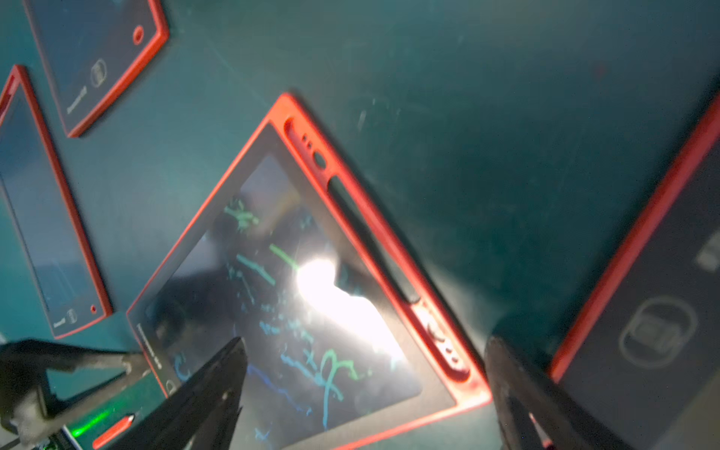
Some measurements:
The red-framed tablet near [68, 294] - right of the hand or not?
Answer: No
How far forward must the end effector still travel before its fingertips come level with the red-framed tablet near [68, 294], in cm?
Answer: 12.4cm
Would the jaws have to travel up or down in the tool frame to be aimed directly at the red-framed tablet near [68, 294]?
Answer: Down
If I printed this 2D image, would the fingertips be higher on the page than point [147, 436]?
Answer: Yes
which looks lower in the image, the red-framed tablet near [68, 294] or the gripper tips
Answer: The gripper tips
